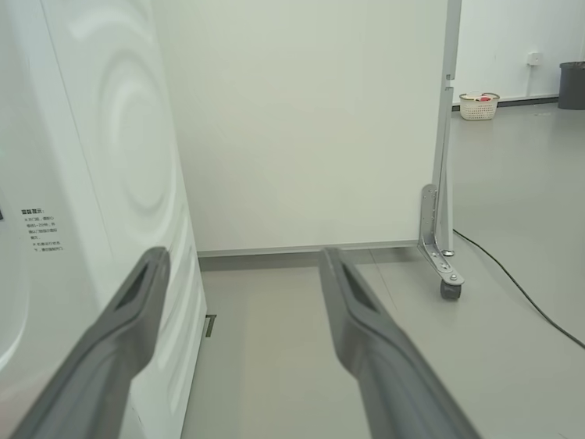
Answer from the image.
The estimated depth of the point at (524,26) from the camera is 329 centimetres.
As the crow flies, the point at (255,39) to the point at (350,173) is 41 centimetres.
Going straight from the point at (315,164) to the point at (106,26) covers 65 centimetres.
